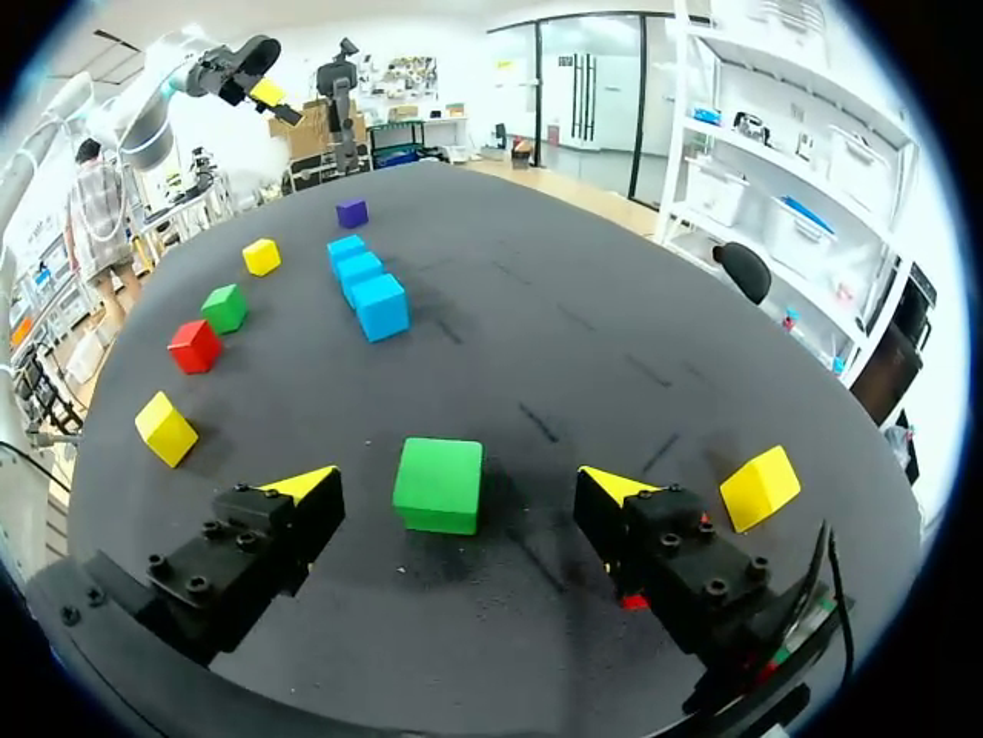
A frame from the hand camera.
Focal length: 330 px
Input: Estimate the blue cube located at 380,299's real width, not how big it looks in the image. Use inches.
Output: 1.3 inches
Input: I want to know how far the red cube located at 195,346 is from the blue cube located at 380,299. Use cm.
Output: 15.1 centimetres
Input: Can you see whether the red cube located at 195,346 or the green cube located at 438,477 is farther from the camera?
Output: the red cube
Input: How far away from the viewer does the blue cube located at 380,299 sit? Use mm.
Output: 194 millimetres
